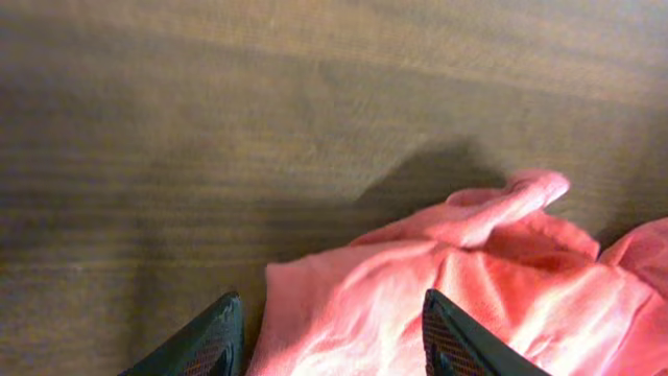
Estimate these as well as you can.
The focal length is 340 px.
### What's the camera's distance to the surface at x=228, y=208?
roughly 151 millimeters

### How far off is the surface at x=540, y=92 from the surface at x=445, y=92?
roughly 91 millimeters

### What's the depth to the surface at x=118, y=194?
roughly 136 millimeters

### Identify the one closer to the camera: the surface at x=34, y=235 or the surface at x=420, y=131.
the surface at x=34, y=235

### Measure how far the surface at x=34, y=235 and the surface at x=420, y=131 are from each other.
roughly 185 millimeters

